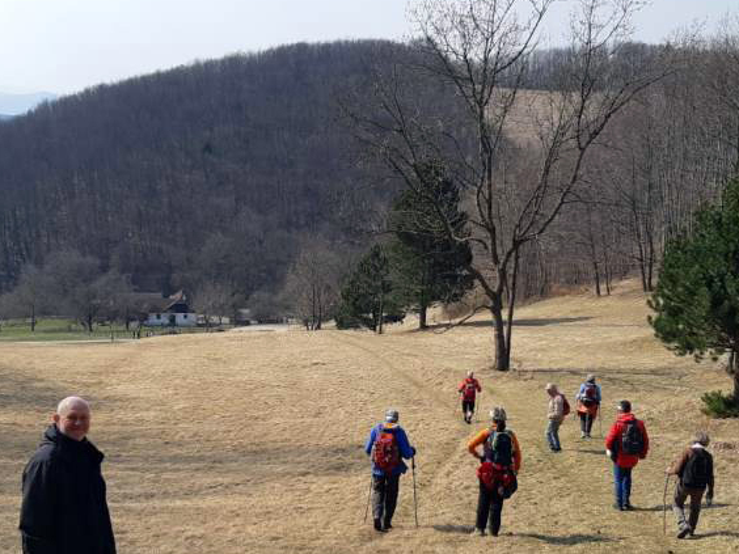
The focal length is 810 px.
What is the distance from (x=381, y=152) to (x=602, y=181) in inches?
1544

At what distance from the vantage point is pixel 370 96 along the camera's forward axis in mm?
31528

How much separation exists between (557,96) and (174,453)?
1084 inches

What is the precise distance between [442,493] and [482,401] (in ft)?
34.8

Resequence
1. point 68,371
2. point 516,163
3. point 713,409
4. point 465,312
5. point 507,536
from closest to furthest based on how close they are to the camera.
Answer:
point 507,536 < point 713,409 < point 68,371 < point 465,312 < point 516,163

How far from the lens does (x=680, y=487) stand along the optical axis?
12001 mm

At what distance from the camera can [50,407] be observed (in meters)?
27.6

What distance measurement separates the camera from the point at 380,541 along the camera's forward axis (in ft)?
42.4

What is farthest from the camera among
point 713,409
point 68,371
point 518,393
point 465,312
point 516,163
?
point 516,163

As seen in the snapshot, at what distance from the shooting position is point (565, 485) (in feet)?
51.3

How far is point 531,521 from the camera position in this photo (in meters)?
13.3

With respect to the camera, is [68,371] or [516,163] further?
[516,163]

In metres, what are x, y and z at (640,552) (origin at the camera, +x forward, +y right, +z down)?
(11.56, 3.78, 3.86)

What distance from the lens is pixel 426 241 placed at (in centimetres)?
4947

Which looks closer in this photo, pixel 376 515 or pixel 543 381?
pixel 376 515

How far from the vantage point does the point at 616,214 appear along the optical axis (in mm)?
65009

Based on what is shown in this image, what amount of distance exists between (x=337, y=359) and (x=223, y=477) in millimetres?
17060

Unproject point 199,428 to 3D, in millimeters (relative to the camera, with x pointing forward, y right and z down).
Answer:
(24915, -5275, 4720)

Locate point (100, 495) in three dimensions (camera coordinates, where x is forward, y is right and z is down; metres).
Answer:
(5.73, -1.93, 1.57)

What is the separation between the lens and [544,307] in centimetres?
6133

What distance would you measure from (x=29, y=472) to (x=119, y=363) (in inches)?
1267

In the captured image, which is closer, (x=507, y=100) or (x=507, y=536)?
(x=507, y=536)

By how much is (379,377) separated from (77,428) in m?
26.3
